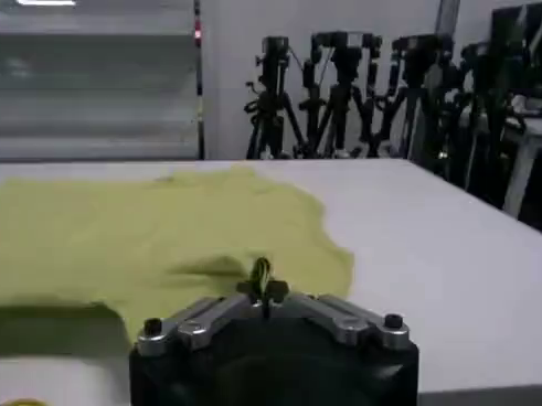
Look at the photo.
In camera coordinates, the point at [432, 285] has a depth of 36.5 cm.
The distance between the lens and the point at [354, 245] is 43.9 cm.
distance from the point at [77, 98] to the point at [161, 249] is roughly 130.9 cm
